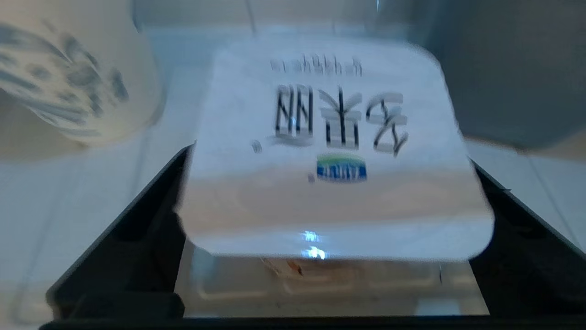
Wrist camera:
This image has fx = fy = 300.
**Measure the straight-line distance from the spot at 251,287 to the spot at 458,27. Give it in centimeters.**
12.0

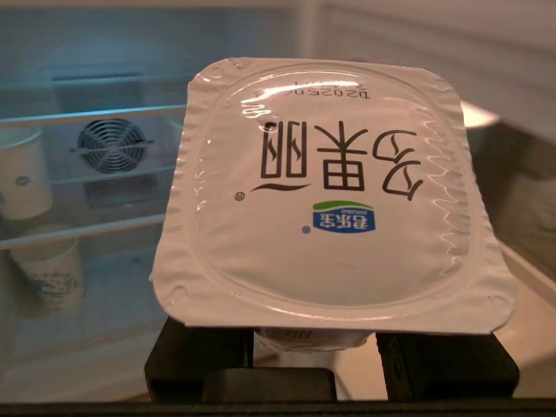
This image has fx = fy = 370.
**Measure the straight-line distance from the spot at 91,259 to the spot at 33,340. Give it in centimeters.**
13.1

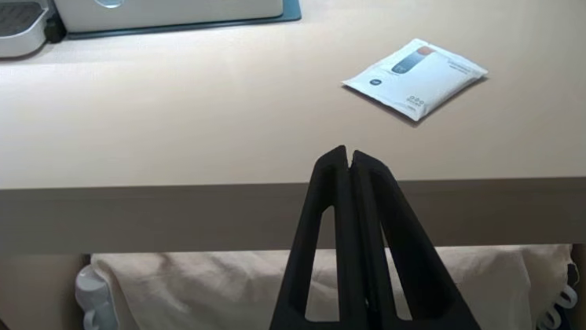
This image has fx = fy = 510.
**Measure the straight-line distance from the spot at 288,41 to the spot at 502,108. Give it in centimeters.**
25.8

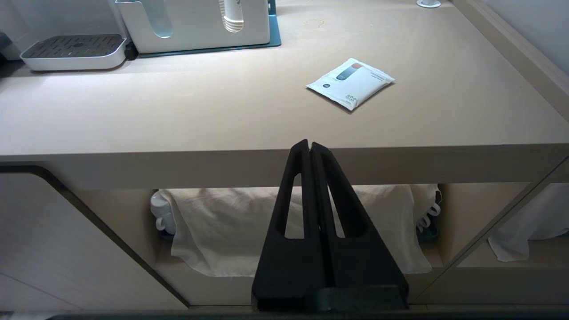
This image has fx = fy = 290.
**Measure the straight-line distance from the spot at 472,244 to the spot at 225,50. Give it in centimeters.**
70.3

